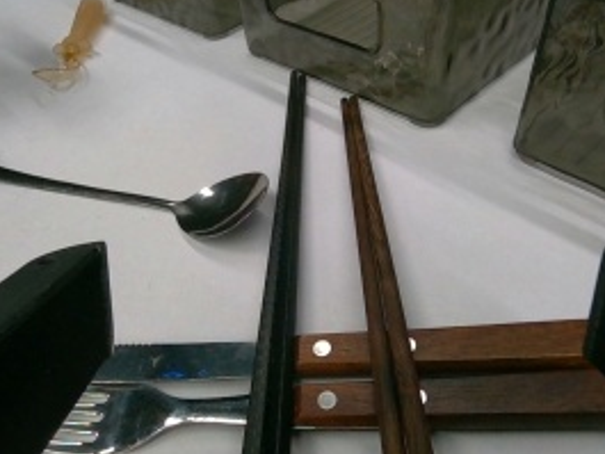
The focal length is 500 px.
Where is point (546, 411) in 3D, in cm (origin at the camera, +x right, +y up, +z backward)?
(6.9, -5.2, -14.1)

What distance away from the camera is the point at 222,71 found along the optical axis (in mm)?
317

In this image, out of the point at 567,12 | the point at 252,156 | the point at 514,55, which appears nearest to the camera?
the point at 567,12

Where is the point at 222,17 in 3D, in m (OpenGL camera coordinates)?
(-0.055, 0.146, -0.341)

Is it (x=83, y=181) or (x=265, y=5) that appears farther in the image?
(x=265, y=5)

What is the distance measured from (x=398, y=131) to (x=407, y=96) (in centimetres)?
1.7

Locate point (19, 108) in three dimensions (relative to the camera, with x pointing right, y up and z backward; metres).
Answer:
(-0.183, 0.077, -0.316)

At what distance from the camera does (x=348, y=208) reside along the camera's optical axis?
0.219 meters

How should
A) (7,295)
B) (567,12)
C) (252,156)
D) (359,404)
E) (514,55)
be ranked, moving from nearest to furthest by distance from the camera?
(7,295), (359,404), (567,12), (252,156), (514,55)

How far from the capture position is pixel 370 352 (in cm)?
16.0

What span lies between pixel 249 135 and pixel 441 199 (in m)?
0.107

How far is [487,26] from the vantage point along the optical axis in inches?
9.31

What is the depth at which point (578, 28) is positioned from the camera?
0.177 metres

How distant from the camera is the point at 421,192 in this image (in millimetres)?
221

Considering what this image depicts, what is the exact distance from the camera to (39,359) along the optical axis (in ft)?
0.223

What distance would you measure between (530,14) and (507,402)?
0.212 m

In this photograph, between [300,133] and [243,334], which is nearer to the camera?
[243,334]

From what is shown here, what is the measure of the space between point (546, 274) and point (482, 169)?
0.061 metres

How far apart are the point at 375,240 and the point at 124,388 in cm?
10.2

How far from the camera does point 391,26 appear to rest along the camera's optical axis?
0.229 m

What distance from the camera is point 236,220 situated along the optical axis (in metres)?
0.203

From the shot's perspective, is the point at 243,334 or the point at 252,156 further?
the point at 252,156

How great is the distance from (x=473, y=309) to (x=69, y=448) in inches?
5.57
